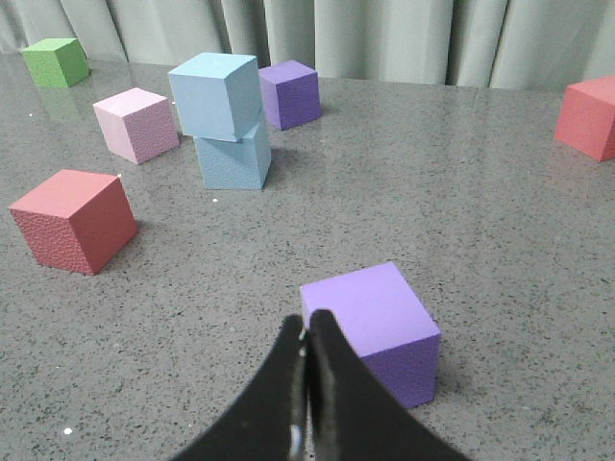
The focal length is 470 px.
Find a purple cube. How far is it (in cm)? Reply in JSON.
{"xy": [382, 319], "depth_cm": 25.7}
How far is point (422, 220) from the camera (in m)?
0.424
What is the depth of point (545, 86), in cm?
64.9
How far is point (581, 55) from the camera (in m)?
0.630
